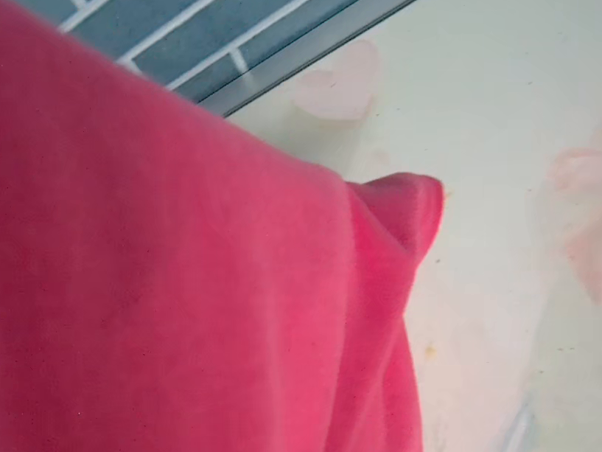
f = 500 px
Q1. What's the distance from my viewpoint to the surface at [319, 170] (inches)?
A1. 4.1

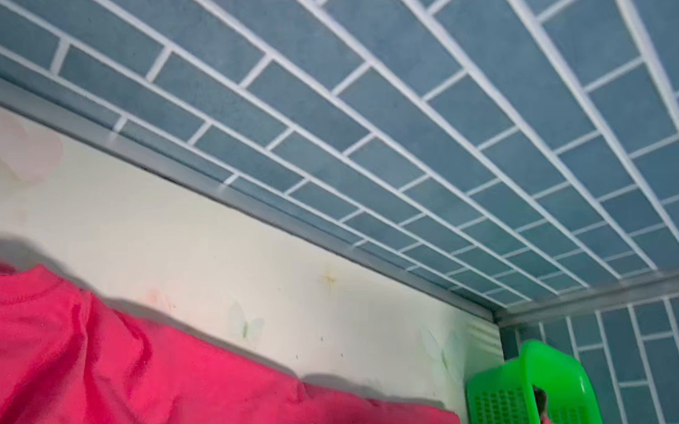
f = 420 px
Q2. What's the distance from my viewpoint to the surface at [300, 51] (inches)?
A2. 13.6

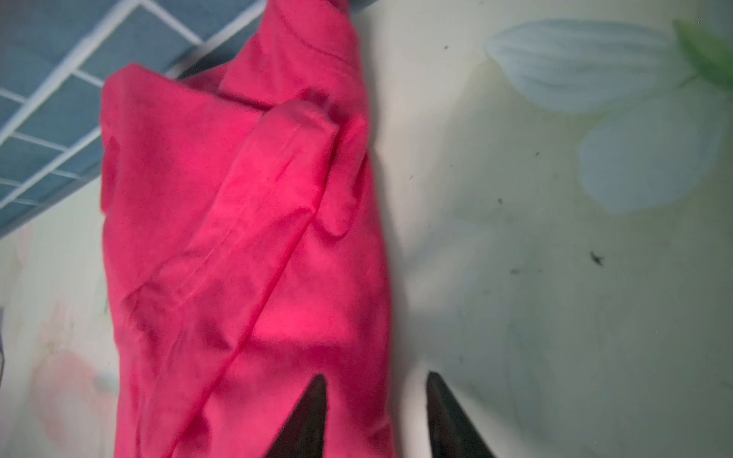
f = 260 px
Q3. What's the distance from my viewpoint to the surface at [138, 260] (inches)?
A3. 6.2

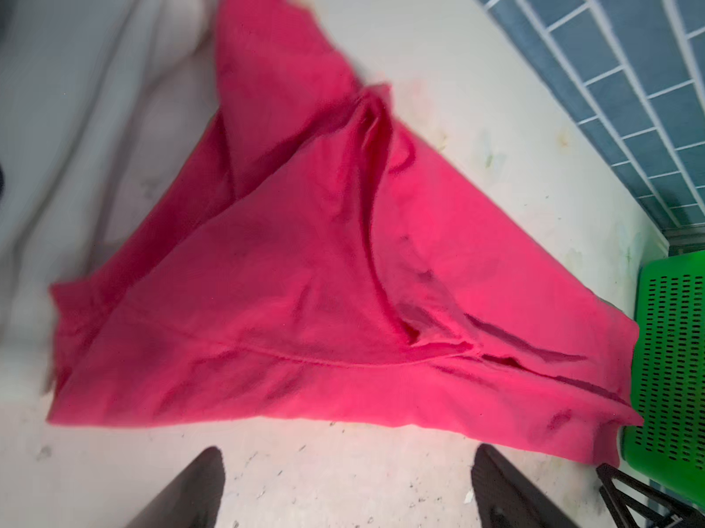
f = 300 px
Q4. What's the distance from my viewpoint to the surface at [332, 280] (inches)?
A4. 6.6

